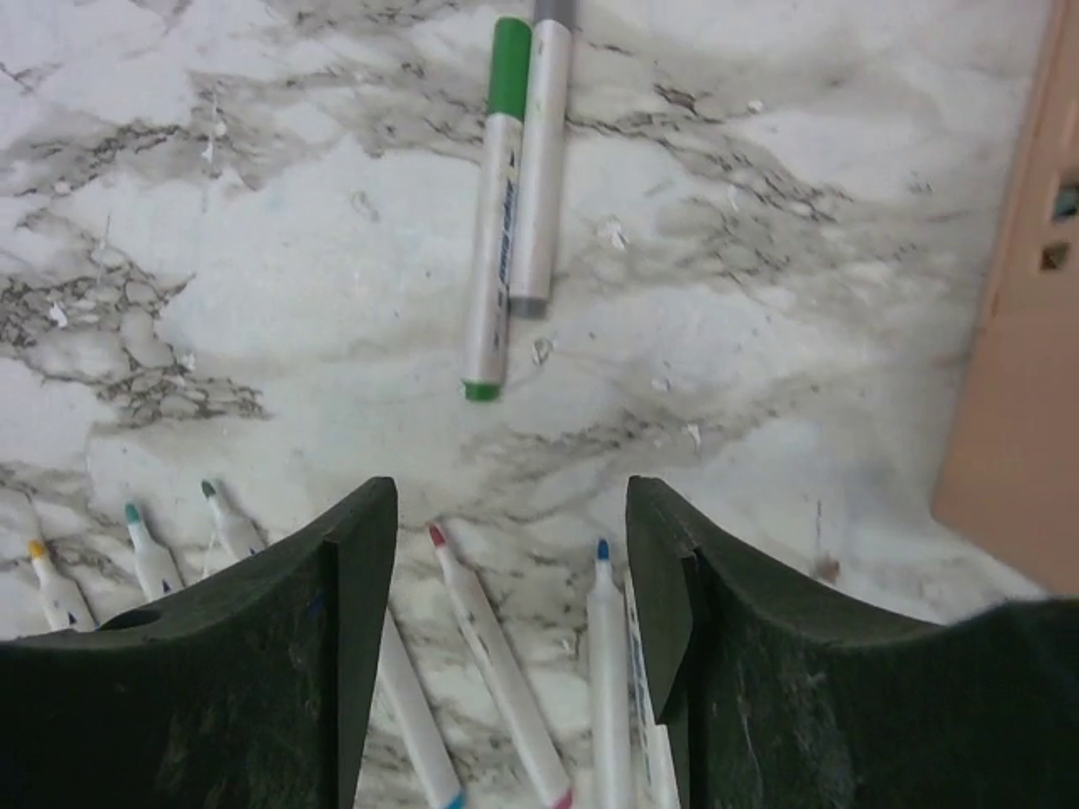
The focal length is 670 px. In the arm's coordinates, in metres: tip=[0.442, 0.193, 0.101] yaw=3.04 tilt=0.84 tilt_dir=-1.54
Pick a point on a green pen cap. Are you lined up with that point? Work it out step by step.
Green pen cap: pixel (508, 88)
Going straight down, the gripper lands at: (552, 449)
Gap right in the image ≈ -0.012 m
Gap up in the image ≈ 0.117 m
Image right, in the arm's axes = (cos(yaw), sin(yaw)) = (cos(3.04), sin(3.04)) = (-0.995, 0.101)
Image up, in the arm's axes = (-sin(yaw), cos(yaw)) = (-0.101, -0.995)
Move = gap right × image right + gap up × image up = -0.012 × (-0.995, 0.101) + 0.117 × (-0.101, -0.995) = (0.000, -0.118) m
Goal = tip + move = (0.442, 0.193) + (0.000, -0.118) = (0.442, 0.075) m
Length of the move = √(0.000² + (-0.118)²) = 0.118 m
Lined up (within 0.02 m)? 0.118 ≥ 0.02, so no
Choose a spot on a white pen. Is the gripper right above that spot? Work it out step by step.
White pen: pixel (515, 700)
Going straight down, the gripper lands at: (552, 449)
Gap right in the image ≈ -0.013 m
Gap up in the image ≈ -0.089 m
Image right, in the arm's axes = (cos(yaw), sin(yaw)) = (cos(3.04), sin(3.04)) = (-0.995, 0.101)
Image up, in the arm's axes = (-sin(yaw), cos(yaw)) = (-0.101, -0.995)
Move = gap right × image right + gap up × image up = -0.013 × (-0.995, 0.101) + (-0.089) × (-0.101, -0.995) = (0.022, 0.087) m
Goal = tip + move = (0.442, 0.193) + (0.022, 0.087) = (0.464, 0.280) m
Length of the move = √(0.022² + 0.087²) = 0.090 m
Lined up (within 0.02 m)? 0.090 ≥ 0.02, so no
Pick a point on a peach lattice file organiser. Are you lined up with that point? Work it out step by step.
Peach lattice file organiser: pixel (1009, 472)
Going straight down, the gripper lands at: (552, 449)
Gap right in the image ≈ 0.129 m
Gap up in the image ≈ -0.001 m
Image right, in the arm's axes = (cos(yaw), sin(yaw)) = (cos(3.04), sin(3.04)) = (-0.995, 0.101)
Image up, in the arm's axes = (-sin(yaw), cos(yaw)) = (-0.101, -0.995)
Move = gap right × image right + gap up × image up = 0.129 × (-0.995, 0.101) + (-0.001) × (-0.101, -0.995) = (-0.128, 0.014) m
Goal = tip + move = (0.442, 0.193) + (-0.128, 0.014) = (0.314, 0.207) m
Length of the move = √((-0.128)² + 0.014²) = 0.129 m
Lined up (within 0.02 m)? 0.129 ≥ 0.02, so no
